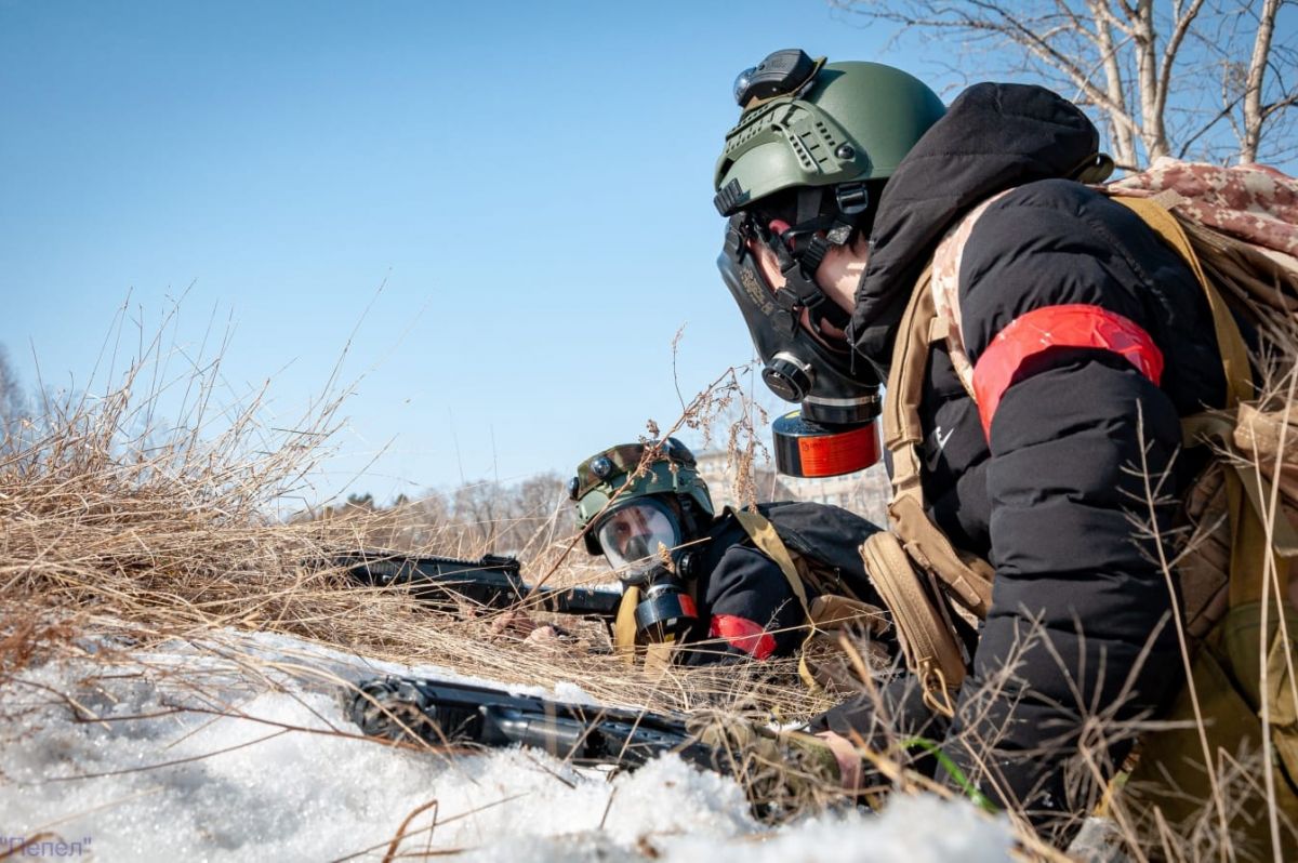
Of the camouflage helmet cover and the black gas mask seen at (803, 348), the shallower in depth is the black gas mask.
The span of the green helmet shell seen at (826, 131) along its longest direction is twenty-eight centimetres.
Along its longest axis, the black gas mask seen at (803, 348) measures thirty-two centimetres.
